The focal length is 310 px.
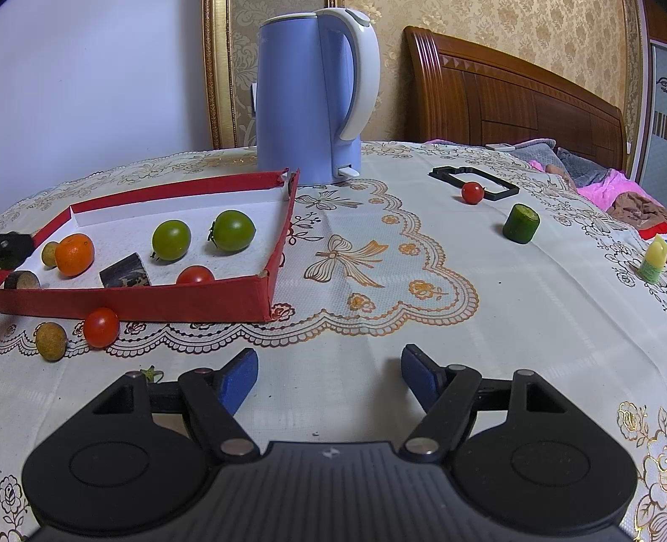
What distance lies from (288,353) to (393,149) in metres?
0.49

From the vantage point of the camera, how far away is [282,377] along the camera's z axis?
153 mm

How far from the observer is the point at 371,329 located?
181 mm

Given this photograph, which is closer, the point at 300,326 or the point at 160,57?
the point at 300,326

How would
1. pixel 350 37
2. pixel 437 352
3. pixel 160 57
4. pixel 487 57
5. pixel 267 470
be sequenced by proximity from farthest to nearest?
pixel 487 57, pixel 160 57, pixel 350 37, pixel 437 352, pixel 267 470

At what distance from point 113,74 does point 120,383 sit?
1.06 meters

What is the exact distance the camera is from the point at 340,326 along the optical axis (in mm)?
184

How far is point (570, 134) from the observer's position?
110.4 centimetres

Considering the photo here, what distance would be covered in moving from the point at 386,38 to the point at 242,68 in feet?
1.57

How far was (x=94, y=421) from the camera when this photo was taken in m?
0.05

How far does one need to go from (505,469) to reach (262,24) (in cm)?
44.9

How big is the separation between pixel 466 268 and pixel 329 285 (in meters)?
0.11

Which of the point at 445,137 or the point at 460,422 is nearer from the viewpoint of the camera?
the point at 460,422

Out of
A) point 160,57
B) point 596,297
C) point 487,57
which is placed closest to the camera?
point 596,297

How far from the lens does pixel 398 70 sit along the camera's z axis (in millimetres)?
889

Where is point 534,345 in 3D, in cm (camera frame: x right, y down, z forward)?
(12.6, 4.5, 16.4)

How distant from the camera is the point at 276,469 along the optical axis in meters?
0.05

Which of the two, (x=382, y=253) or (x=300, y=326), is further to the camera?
(x=382, y=253)

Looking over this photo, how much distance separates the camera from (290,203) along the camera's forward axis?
24.7 cm

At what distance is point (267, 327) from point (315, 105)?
274 mm

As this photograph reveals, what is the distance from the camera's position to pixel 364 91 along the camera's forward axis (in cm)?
29.4

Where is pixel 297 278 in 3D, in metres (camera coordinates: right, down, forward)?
(-0.026, 0.005, 0.223)

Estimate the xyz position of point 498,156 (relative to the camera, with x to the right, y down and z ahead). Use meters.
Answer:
(0.356, -0.248, 0.582)
